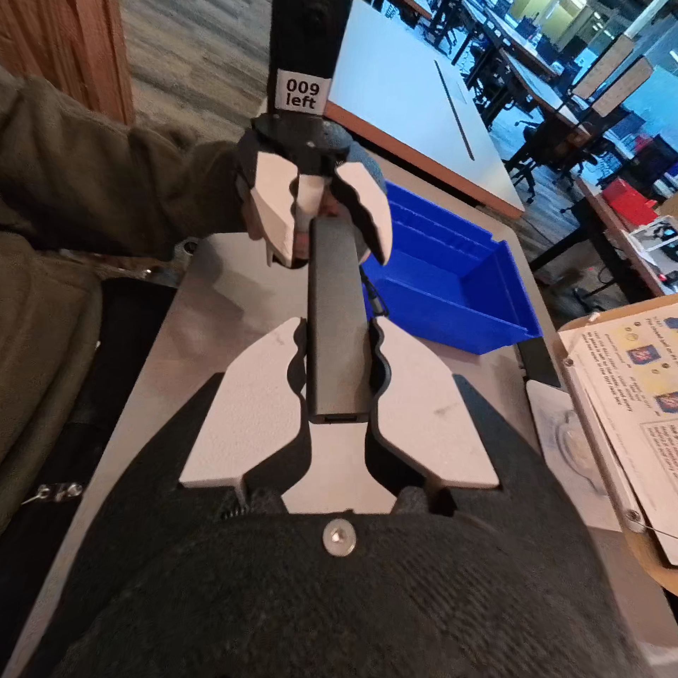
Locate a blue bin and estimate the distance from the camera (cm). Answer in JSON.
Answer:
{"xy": [458, 279], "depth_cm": 59.3}

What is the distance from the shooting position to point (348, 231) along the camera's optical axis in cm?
16.6

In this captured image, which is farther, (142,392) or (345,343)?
(142,392)

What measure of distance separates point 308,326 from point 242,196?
12.4 cm

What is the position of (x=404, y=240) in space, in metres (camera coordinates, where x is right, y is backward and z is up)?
(0.120, -0.526, 0.183)

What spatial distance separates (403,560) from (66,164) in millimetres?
386

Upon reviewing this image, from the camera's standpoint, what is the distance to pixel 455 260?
0.56 meters

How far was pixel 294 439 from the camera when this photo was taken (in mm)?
71

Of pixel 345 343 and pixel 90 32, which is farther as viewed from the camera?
pixel 90 32

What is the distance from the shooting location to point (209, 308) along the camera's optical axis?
1.084 feet

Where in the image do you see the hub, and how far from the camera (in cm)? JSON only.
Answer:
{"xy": [335, 330], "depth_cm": 12.9}

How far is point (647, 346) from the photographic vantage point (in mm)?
376

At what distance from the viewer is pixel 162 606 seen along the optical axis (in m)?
0.04

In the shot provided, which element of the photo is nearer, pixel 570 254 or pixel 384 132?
pixel 384 132

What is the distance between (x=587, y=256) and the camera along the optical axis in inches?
90.50

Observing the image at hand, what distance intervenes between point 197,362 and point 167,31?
2.77m

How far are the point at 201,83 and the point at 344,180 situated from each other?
7.655 feet

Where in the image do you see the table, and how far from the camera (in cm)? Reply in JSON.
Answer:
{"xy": [227, 293], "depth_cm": 34.9}

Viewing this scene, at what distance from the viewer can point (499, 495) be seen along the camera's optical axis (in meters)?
0.06

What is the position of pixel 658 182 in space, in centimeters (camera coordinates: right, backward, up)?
(394.2, -351.0, 192.8)
